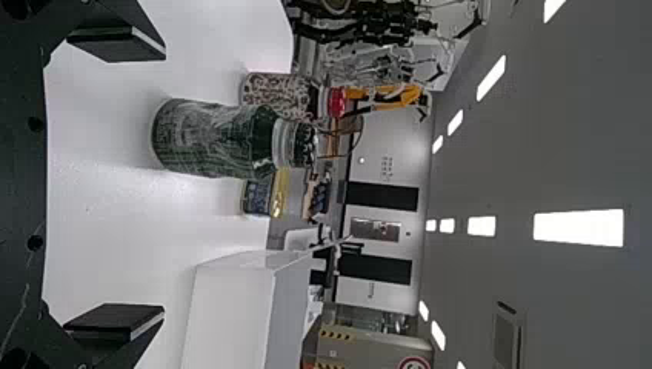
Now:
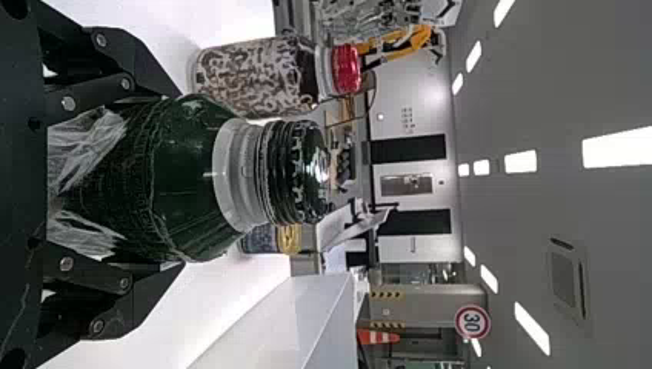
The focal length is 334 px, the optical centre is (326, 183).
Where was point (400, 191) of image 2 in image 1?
[368, 235]
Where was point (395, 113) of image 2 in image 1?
[376, 159]
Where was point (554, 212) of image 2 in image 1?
[504, 277]
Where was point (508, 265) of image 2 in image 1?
[457, 323]
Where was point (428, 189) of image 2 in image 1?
[394, 238]
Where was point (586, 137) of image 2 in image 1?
[539, 211]
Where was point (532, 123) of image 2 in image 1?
[496, 192]
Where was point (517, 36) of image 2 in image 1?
[494, 112]
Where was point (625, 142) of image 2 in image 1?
[567, 221]
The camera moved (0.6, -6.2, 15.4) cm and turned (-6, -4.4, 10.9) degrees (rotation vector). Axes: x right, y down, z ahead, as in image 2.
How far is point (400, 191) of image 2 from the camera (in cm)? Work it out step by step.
Match in image 1: (368, 235)
Lens distortion: small
With the camera's turn undone = (368, 235) rotated by (6, 4.4, -10.9) degrees = (400, 189)
Parallax in y = 189 - 191 = -2 px, too small to triangulate
Depth by eye ≈ 1049.2 cm
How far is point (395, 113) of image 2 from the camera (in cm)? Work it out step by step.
Match in image 1: (376, 159)
Lens distortion: small
With the camera's turn undone = (376, 159) rotated by (6, 4.4, -10.9) degrees = (394, 111)
Parallax in y = 111 - 113 = -2 px, too small to triangulate
Depth by eye ≈ 1026.6 cm
